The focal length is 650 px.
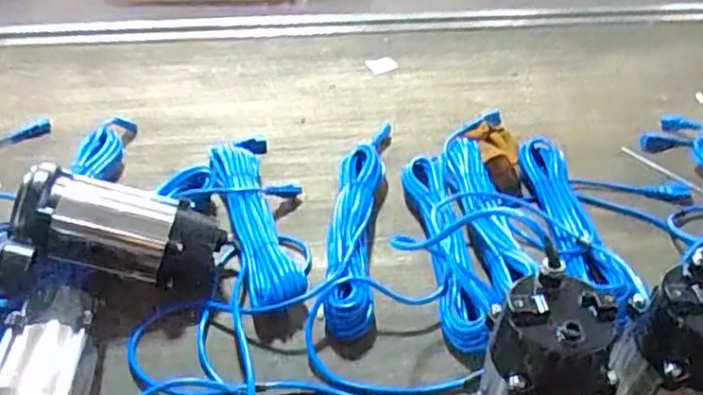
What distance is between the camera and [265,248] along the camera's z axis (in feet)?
2.858

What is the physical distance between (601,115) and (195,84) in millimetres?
795

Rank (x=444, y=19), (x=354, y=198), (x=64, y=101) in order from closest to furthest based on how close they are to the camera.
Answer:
(x=354, y=198) < (x=64, y=101) < (x=444, y=19)

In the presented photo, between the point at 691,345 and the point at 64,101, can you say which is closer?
the point at 691,345

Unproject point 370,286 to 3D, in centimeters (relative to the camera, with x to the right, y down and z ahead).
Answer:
(2.4, 10.9, 78.8)

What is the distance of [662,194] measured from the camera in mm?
997

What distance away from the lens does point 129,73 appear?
1.328 m

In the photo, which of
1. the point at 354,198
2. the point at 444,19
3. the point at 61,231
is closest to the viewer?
the point at 61,231

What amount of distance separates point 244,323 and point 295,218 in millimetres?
229

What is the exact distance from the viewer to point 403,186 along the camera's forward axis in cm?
99.5

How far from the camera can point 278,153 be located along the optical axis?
3.663 feet

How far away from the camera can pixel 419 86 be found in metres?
1.283

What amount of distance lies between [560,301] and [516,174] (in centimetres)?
52.4

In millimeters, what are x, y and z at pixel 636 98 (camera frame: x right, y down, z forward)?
(551, -191, 1249)

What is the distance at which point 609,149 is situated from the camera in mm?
1152

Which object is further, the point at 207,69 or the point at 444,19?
the point at 444,19

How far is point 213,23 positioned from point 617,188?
991mm

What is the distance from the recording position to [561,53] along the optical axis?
140.0cm

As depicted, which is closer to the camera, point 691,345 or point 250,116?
point 691,345

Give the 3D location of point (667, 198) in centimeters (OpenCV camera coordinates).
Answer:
(48.5, 0.2, 99.0)

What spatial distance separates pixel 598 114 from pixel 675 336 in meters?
0.793

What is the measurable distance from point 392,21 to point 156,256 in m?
0.947

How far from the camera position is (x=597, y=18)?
1.537 m
